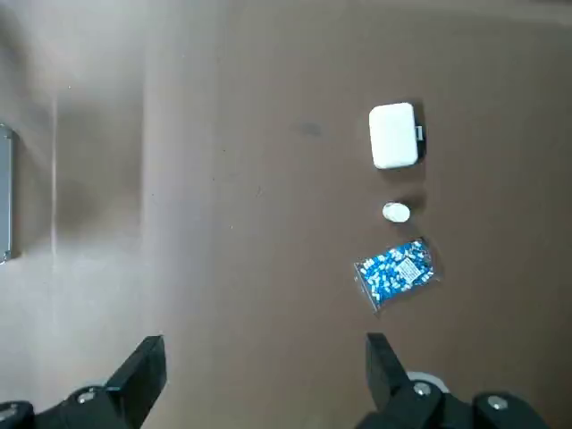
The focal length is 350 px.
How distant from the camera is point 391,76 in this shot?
2.036ft

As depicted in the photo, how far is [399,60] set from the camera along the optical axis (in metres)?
0.619

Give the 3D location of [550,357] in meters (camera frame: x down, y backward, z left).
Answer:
(0.274, -0.668, -0.513)

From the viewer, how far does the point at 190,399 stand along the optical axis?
26.28 inches

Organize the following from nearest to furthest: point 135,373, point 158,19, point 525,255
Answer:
point 135,373, point 158,19, point 525,255

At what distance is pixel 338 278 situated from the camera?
2.134 feet

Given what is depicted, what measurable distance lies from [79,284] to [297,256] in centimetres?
41.4

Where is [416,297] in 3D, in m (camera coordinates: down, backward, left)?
(0.154, -0.654, -0.244)

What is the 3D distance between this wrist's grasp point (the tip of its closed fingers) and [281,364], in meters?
0.558

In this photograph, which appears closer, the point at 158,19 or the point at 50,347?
the point at 158,19

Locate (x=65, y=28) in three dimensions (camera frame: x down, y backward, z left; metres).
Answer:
(-0.333, -0.609, 0.392)

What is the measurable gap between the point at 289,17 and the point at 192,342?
625 mm

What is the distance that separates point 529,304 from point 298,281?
44.7 cm

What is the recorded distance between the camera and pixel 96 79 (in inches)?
24.26

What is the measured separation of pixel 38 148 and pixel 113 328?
35.9 centimetres

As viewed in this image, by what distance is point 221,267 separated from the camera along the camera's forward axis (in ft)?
2.123

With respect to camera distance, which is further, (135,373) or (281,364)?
(281,364)

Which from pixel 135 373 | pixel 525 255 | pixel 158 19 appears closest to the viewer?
pixel 135 373

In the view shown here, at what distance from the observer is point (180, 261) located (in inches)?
25.40

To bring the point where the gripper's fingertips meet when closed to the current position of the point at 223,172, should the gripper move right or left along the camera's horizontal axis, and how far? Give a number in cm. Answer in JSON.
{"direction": "left", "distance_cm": 10.7}

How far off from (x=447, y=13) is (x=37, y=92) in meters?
0.748

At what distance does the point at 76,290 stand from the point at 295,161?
0.478 meters

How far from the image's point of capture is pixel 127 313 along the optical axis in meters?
0.653

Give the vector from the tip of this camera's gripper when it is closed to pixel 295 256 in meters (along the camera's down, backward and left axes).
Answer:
(0.020, -0.491, -0.024)

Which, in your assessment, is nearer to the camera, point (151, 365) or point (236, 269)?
point (151, 365)

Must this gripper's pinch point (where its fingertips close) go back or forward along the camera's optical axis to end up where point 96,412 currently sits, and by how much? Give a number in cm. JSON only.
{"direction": "back", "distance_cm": 6.7}

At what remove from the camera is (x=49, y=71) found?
61.4 cm
